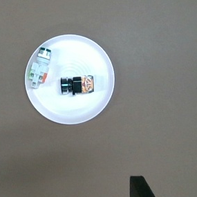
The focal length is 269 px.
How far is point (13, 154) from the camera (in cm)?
57.4
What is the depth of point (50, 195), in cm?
57.1
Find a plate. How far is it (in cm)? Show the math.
Location: (68, 113)
Edges: (25, 79), (114, 79)
Apparent span = 114 − 25 = 89 px
Real span ≈ 18.3 cm
Distance = focal length × real span ÷ apparent span = 269 × 18.3 ÷ 89 = 55.3 cm
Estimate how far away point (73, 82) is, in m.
0.533
